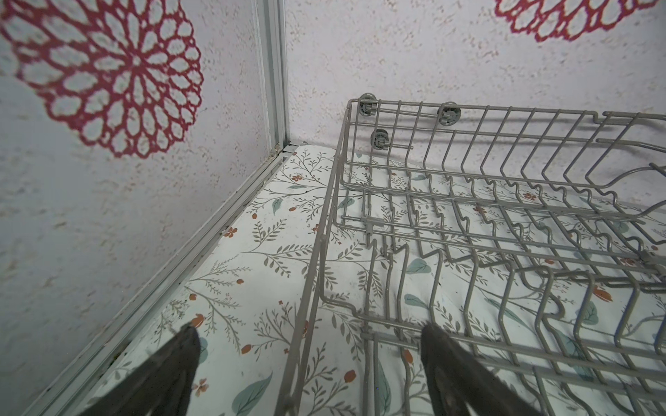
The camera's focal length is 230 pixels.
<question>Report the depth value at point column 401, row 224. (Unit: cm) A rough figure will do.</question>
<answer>28 cm</answer>
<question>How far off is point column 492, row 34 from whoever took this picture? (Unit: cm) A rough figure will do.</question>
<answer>31 cm</answer>
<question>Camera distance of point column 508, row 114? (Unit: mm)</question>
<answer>332 mm</answer>
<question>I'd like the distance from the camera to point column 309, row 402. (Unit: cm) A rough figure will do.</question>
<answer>16 cm</answer>
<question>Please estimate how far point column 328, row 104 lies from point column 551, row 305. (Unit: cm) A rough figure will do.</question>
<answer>40 cm</answer>
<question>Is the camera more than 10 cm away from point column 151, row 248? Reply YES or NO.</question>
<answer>YES</answer>
